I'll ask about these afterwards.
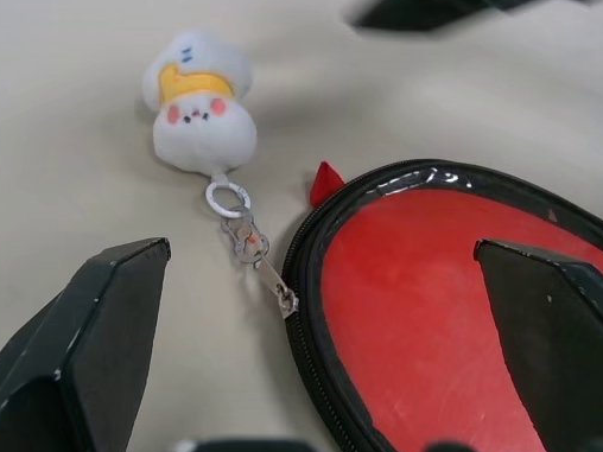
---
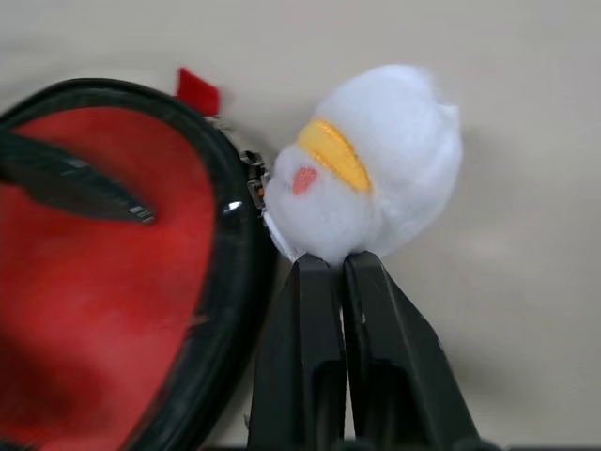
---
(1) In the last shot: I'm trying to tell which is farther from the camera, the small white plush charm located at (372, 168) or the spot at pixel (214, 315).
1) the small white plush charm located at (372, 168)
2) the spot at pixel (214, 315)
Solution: 2
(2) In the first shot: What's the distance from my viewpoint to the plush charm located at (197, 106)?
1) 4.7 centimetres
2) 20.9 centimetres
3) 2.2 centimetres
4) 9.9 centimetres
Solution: 2
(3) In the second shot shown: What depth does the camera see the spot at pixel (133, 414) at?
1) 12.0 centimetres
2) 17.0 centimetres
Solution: 1
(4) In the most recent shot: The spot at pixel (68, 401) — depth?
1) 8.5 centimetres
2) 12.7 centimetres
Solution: 2
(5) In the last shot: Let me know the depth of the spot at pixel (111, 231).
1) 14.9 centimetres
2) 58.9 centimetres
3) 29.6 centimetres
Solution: 1
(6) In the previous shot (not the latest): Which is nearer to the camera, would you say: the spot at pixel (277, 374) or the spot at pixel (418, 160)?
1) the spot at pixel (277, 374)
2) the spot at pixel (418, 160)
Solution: 1
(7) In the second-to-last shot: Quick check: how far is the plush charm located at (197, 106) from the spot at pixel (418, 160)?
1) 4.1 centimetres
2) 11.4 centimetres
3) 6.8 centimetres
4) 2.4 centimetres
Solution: 2
